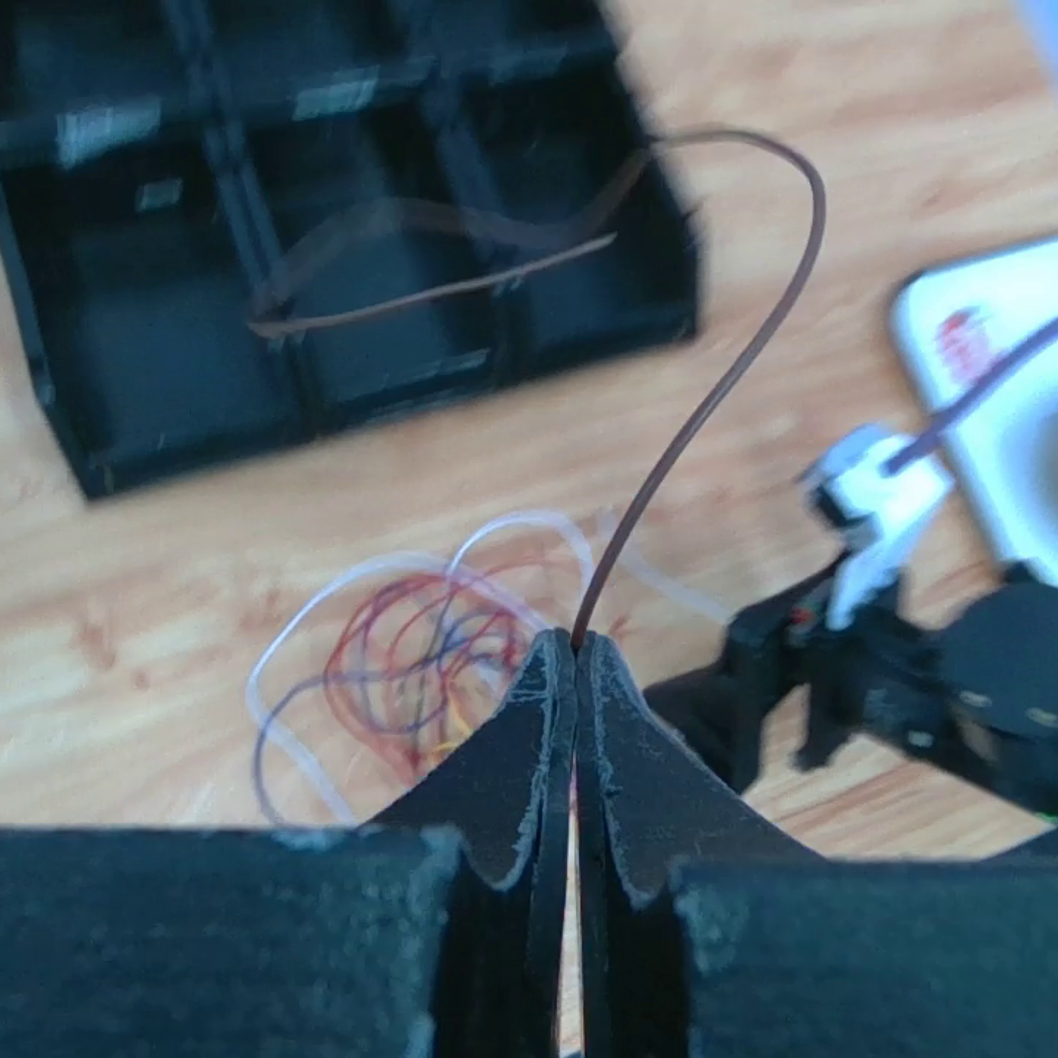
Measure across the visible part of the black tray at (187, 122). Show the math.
Actual span: about 35.9 cm
Edges: (2, 253), (625, 86)
Apparent span = sqrt((625 - 2)^2 + (253 - 86)^2) = 645 px
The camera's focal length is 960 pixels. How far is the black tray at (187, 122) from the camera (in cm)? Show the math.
Depth = focal length * actual span / apparent span = 960 * 35.9 / 645 = 53.4 cm
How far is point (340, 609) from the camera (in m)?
0.534
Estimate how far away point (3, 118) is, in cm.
50.7
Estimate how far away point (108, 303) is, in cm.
54.9
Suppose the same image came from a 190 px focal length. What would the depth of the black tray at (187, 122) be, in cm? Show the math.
Depth = focal length * actual span / apparent span = 190 * 35.9 / 645 = 10.6 cm
